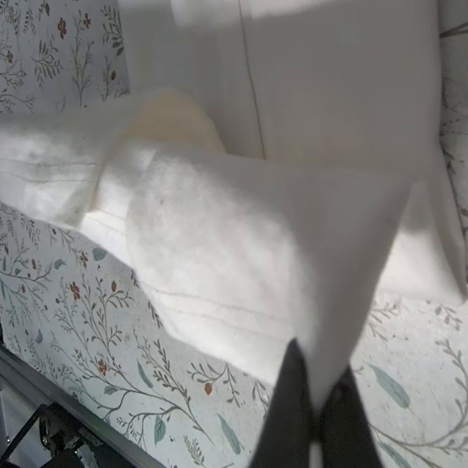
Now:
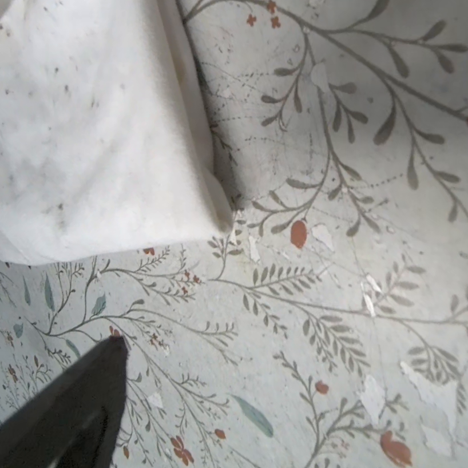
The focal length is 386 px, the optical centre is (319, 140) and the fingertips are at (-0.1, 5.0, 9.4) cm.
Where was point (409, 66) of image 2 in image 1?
out of view
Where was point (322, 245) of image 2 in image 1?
out of view
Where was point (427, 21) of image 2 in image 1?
out of view
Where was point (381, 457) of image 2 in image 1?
out of view
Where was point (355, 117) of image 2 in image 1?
out of view
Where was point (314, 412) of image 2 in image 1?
[467, 397]
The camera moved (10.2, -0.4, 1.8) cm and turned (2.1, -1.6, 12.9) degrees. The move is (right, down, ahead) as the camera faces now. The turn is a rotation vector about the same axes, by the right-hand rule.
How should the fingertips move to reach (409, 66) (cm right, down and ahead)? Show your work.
Same point in image 1: out of view, so can't triangulate
Estimated depth ≈ 10.9 cm
Right of the camera = (x - centre x) × depth / focal length = (409 - 319) × 10.9 / 386 = 2.5 cm
Down from the camera = (y - centre y) × depth / focal length = (66 - 140) × 10.9 / 386 = -2.1 cm
Offset = (right, down, depth) - fingertips = (2.5, -2.1, 10.9) - (-0.1, 5.0, 9.4) = (2.6, -7.1, 1.5) cm
Between the fingers? no
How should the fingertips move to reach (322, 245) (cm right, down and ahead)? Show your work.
Same point in image 1: out of view, so can't triangulate
Estimated depth ≈ 13.9 cm
Right of the camera ≈ 0.1 cm
Down from the camera ≈ 3.5 cm
Offset = (right, down, depth) - fingertips = (0.1, 3.5, 13.9) - (-0.1, 5.0, 9.4) = (0.2, -1.5, 4.5) cm
Between the fingers? no
